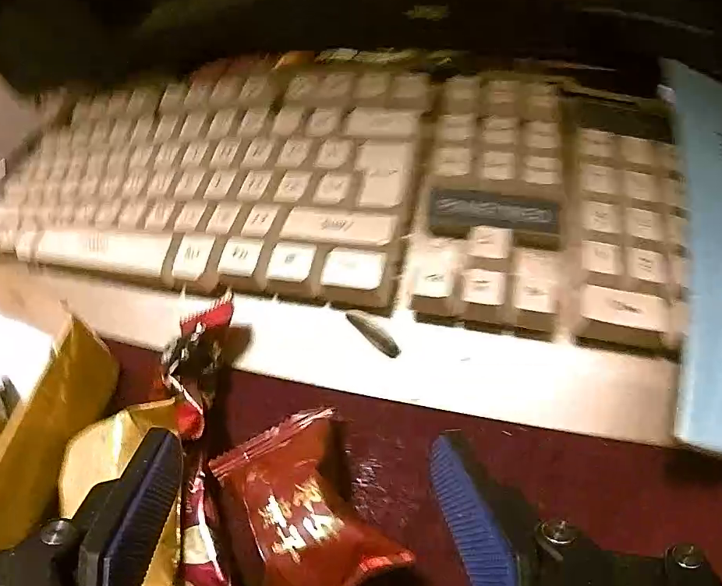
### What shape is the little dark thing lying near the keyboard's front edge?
It is a slim, elongated oval that narrows toward one end.

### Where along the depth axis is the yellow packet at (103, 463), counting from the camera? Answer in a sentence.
Judging by eye, the yellow packet at (103, 463) is 13.4 cm from the camera.

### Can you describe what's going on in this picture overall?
A gripper with two dark, blue-padded fingers is reaching over a dark red surface scattered with shiny red and gold wrappers. Behind them is a pale computer keyboard with a small dark object lying by its near edge. The view is slightly blurry, and a light blue object stands at the right side.

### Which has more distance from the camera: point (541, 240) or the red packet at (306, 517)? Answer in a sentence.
Of the red packet at (306, 517) and point (541, 240), the one with the larger depth is point (541, 240).

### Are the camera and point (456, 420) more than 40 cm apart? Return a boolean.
False

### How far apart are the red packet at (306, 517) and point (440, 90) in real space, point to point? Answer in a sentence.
The distance separating the red packet at (306, 517) and point (440, 90) is roughly 18.7 cm.

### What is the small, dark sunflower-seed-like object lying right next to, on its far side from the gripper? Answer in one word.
Keyboard

